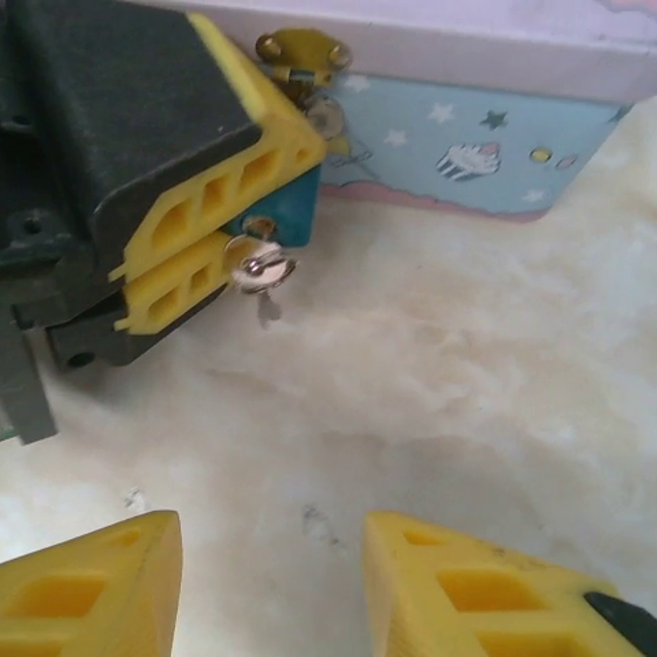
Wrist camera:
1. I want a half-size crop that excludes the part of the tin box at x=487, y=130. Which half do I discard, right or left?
right
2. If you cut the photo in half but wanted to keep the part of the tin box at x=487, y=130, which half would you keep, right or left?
right
